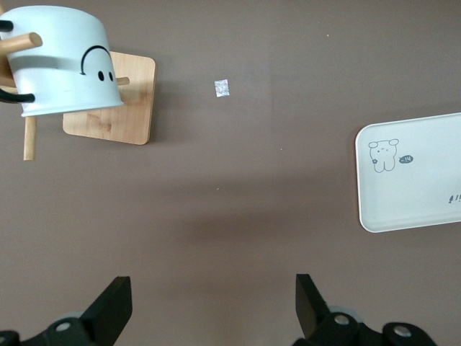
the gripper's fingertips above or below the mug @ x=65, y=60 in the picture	below
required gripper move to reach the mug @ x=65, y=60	left 5.4 inches, up 6.1 inches, forward 3.6 inches
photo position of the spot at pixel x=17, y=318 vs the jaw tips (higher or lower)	lower
